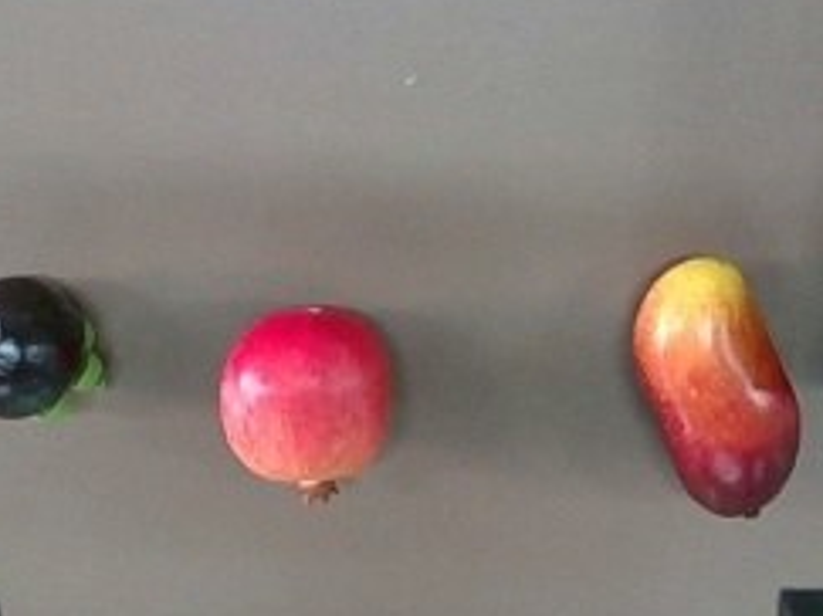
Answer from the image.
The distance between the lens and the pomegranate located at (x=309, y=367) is fifty-six centimetres.
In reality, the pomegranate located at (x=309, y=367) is seven centimetres wide.
